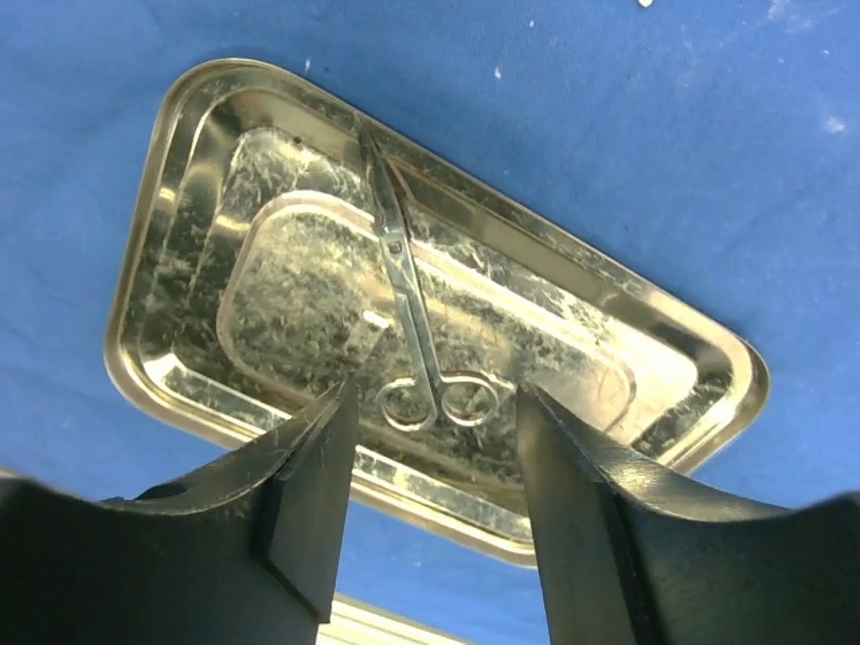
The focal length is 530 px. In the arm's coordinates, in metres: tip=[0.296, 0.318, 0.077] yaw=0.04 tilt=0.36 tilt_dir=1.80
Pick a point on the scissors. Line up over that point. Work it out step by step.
Scissors: at (434, 383)
Where the gripper would land: (449, 296)
Offset right in the image ≈ -0.006 m
Offset up in the image ≈ -0.043 m
Image right, in the arm's axes = (cos(yaw), sin(yaw)) = (cos(0.04), sin(0.04)) = (0.999, 0.040)
Image up, in the arm's axes = (-sin(yaw), cos(yaw)) = (-0.040, 0.999)
Move = offset right × image right + offset up × image up = -0.006 × (0.999, 0.040) + (-0.043) × (-0.040, 0.999) = (-0.004, -0.043) m
Target = tip + move = (0.296, 0.318) + (-0.004, -0.043) = (0.292, 0.275) m
Distance to move = √((-0.004)² + (-0.043)²) = 0.043 m
Lined up before moving (within 0.02 m)? 0.043 ≥ 0.02, so no
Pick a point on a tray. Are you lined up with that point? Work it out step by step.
Tray: at (255, 296)
Where the gripper would land: (449, 296)
Offset right in the image ≈ -0.077 m
Offset up in the image ≈ -0.003 m
Image right, in the arm's axes = (cos(yaw), sin(yaw)) = (cos(0.04), sin(0.04)) = (0.999, 0.040)
Image up, in the arm's axes = (-sin(yaw), cos(yaw)) = (-0.040, 0.999)
Move = offset right × image right + offset up × image up = -0.077 × (0.999, 0.040) + (-0.003) × (-0.040, 0.999) = (-0.077, -0.006) m
Target = tip + move = (0.296, 0.318) + (-0.077, -0.006) = (0.219, 0.312) m
Distance to move = √((-0.077)² + (-0.006)²) = 0.077 m
Lined up (within 0.02 m)? 0.077 ≥ 0.02, so no
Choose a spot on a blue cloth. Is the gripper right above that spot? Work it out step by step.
Blue cloth: at (685, 133)
Where the gripper would land: (449, 296)
Offset right in the image ≈ 0.074 m
Offset up in the image ≈ 0.062 m
Image right, in the arm's axes = (cos(yaw), sin(yaw)) = (cos(0.04), sin(0.04)) = (0.999, 0.040)
Image up, in the arm's axes = (-sin(yaw), cos(yaw)) = (-0.040, 0.999)
Move = offset right × image right + offset up × image up = 0.074 × (0.999, 0.040) + 0.062 × (-0.040, 0.999) = (0.071, 0.065) m
Target = tip + move = (0.296, 0.318) + (0.071, 0.065) = (0.367, 0.383) m
Distance to move = √(0.071² + 0.065²) = 0.096 m
Lined up (within 0.02 m)? 0.096 ≥ 0.02, so no
